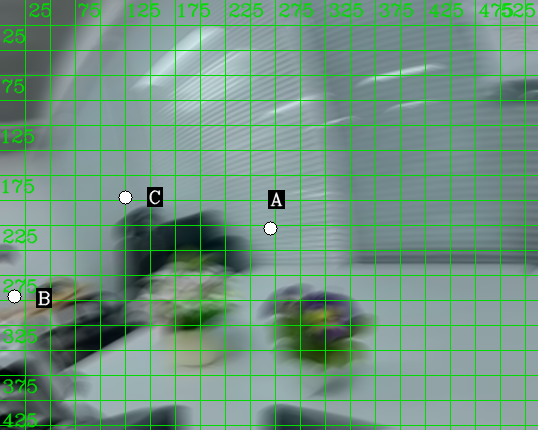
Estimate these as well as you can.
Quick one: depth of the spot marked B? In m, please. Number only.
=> 1.86
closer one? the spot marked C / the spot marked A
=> spot marked A
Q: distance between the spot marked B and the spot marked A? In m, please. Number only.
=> 3.25
